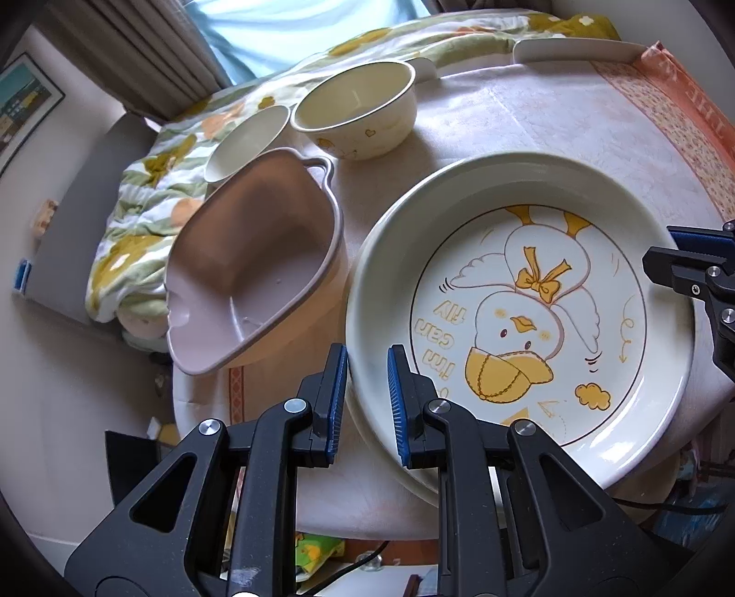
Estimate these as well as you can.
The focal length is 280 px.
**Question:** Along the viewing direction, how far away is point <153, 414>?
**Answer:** 30.6 in.

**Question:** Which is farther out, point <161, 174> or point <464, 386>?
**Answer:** Point <161, 174>.

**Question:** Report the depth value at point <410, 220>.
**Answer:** 5.7 in.

